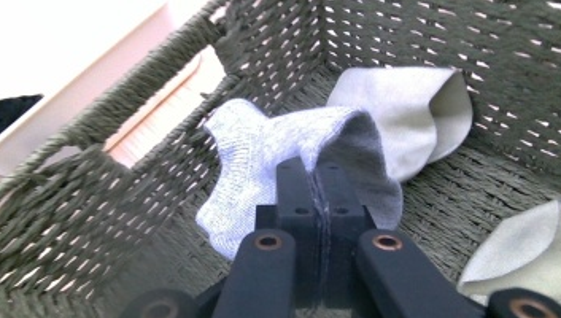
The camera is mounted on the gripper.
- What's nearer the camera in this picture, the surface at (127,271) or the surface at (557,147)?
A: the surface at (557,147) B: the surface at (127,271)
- A
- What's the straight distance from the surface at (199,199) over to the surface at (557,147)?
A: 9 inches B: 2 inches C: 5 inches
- A
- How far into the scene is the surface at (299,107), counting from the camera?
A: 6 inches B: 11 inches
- B
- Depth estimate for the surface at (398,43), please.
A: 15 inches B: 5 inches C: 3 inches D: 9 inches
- D
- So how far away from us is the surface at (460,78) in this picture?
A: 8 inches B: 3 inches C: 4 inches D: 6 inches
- A
